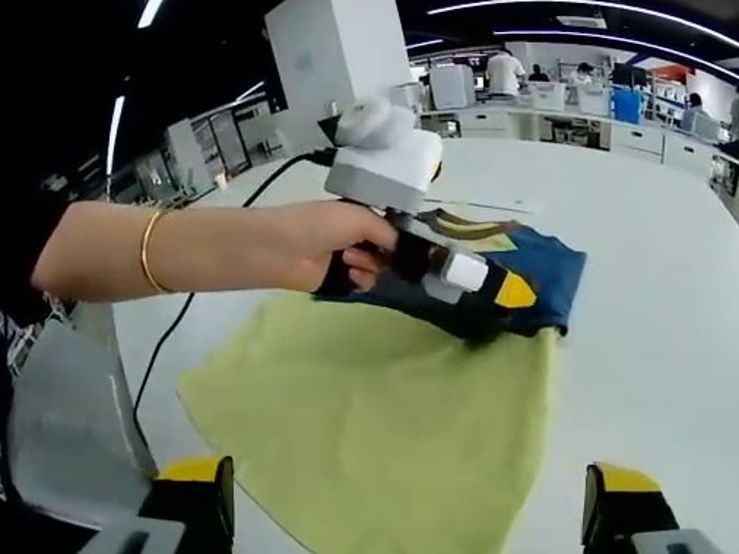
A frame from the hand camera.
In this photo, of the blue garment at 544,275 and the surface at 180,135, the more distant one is the surface at 180,135.
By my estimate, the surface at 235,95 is 507.1 centimetres from the camera.
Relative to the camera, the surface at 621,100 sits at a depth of 134.2 centimetres.
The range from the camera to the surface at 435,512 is 14.3 centimetres.
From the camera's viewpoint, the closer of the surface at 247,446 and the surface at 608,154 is the surface at 247,446.
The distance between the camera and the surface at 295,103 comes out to 293.1 centimetres.
